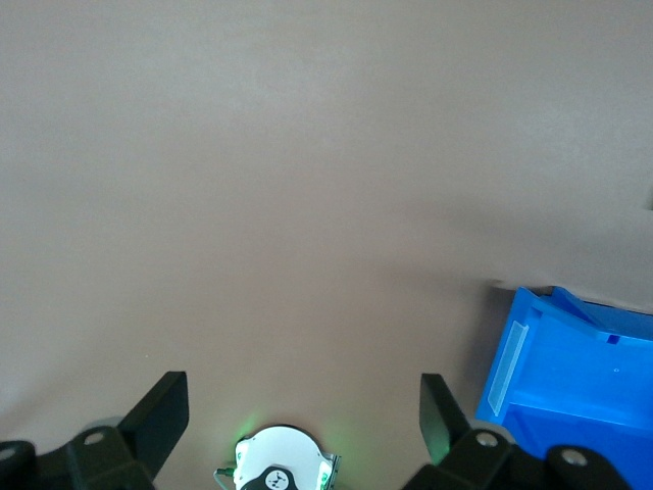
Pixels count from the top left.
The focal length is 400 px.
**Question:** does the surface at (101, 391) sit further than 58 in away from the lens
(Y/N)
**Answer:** N

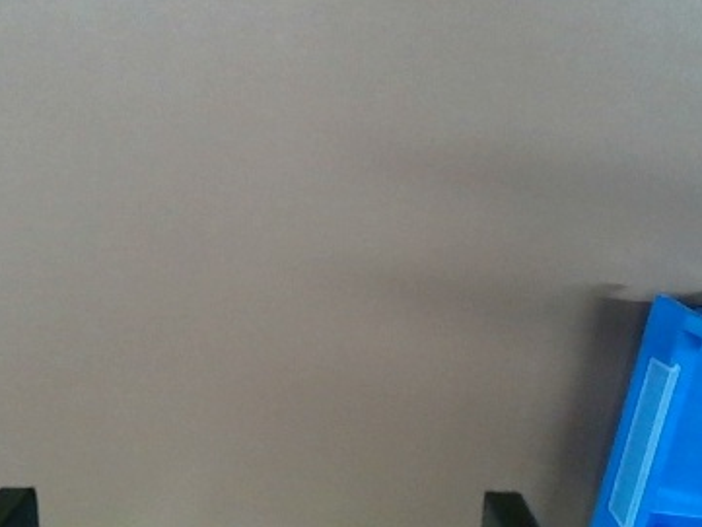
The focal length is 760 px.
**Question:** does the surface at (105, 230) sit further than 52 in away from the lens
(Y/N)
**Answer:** N

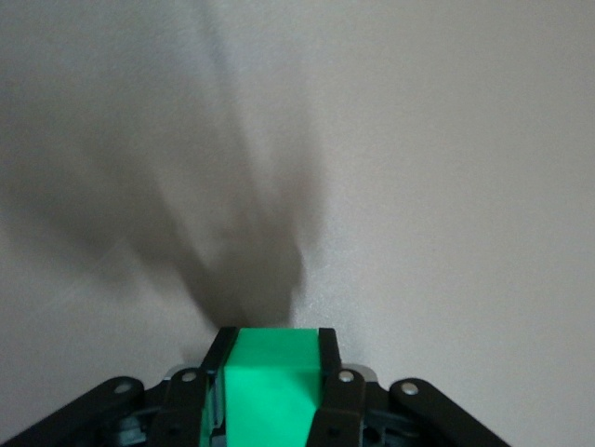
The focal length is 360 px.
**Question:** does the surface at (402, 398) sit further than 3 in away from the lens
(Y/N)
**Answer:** Y

